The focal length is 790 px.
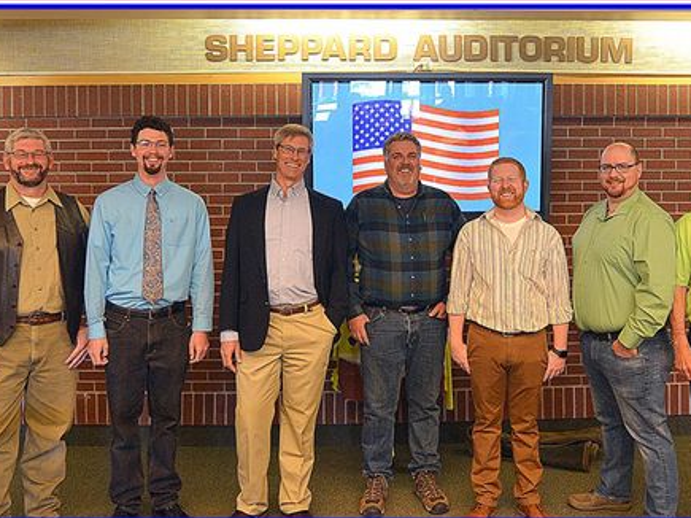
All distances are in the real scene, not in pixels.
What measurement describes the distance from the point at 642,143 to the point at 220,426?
325 centimetres

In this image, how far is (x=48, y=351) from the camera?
361 cm

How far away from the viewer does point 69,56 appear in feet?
16.1

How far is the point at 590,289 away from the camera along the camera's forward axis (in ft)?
11.5

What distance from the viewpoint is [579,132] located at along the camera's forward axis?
490cm

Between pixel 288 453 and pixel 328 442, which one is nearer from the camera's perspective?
pixel 288 453

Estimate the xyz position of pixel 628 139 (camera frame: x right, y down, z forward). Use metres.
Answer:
(1.79, -0.76, 4.93)

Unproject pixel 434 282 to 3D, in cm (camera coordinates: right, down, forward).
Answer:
(43, 11, 377)

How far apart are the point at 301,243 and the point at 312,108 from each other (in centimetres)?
130

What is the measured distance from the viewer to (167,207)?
363 centimetres

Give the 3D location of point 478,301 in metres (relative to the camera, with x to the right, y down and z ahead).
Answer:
(0.61, 0.19, 3.54)

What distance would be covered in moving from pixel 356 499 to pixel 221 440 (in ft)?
4.36

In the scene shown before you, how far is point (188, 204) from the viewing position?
3661 millimetres

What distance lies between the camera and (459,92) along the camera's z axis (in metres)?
4.73

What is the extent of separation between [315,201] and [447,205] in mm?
650

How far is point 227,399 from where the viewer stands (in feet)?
16.6

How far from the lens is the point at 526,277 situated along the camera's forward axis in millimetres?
3464

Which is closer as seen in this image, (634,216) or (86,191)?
(634,216)

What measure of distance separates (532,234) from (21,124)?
10.8ft

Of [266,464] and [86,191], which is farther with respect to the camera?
[86,191]

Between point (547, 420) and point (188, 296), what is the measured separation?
262cm
